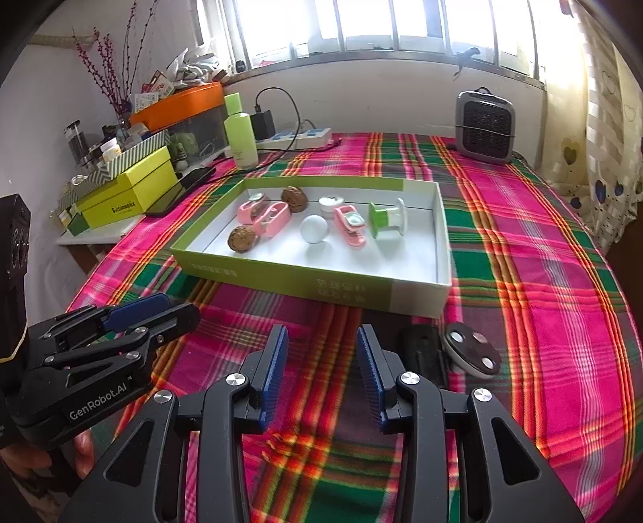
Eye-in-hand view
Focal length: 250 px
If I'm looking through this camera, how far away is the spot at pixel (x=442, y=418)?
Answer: roughly 0.057 metres
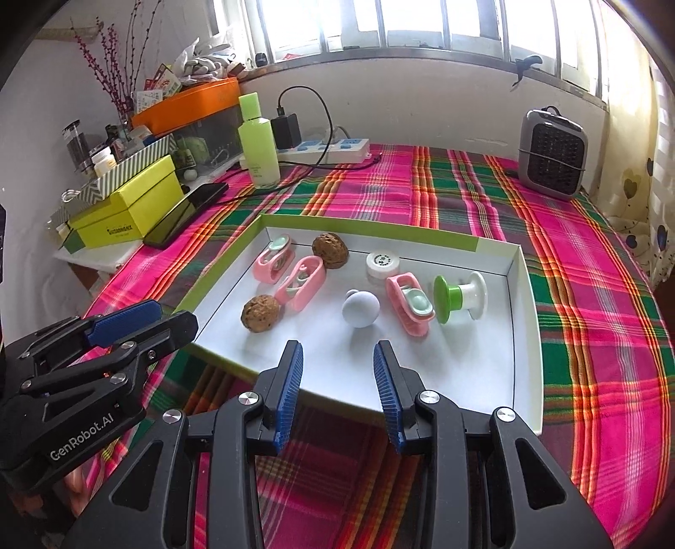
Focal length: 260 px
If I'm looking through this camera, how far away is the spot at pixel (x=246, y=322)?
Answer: roughly 0.174 metres
